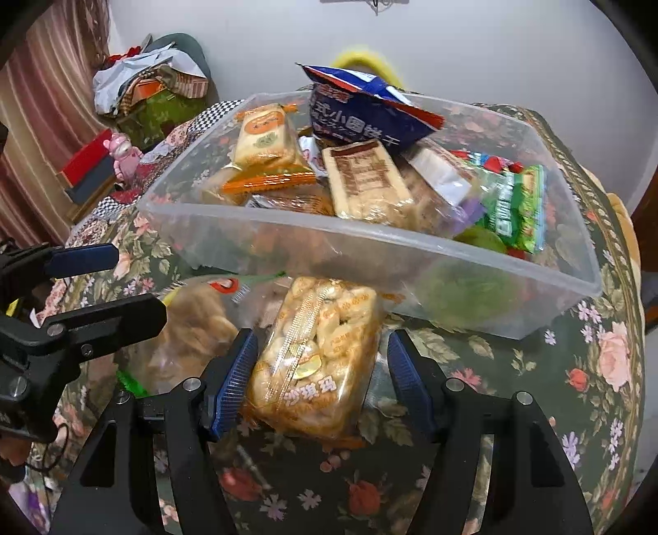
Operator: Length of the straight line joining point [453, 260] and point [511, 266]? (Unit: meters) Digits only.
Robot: 0.024
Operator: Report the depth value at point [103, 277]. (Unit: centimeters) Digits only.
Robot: 21.2
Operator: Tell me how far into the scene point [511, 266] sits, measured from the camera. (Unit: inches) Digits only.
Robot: 2.9
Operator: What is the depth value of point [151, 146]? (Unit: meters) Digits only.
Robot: 1.123
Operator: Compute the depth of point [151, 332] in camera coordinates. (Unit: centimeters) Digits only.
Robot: 7.8
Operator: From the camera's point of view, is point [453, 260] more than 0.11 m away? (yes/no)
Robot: No.
